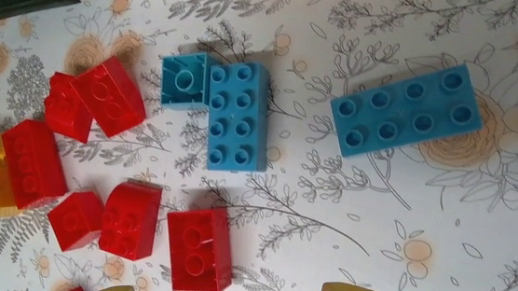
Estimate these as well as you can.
<question>From the camera's view, which side of the red lego near (199, 236) should you push, left or right, to slide it away from the blue lego near (429, 106)?
Options: right | left</question>
<answer>right</answer>
<question>Which way would a fan aimed from the blue lego near (429, 106) at the red lego near (199, 236) push the air, left or right as seen by the camera?
Options: right | left</question>
<answer>left</answer>
<question>If a horizontal line swept up the image from its bottom edge, which would it touch first, the blue lego near (429, 106) or the red lego near (199, 236)?
Options: the blue lego | the red lego</question>
<answer>the red lego</answer>
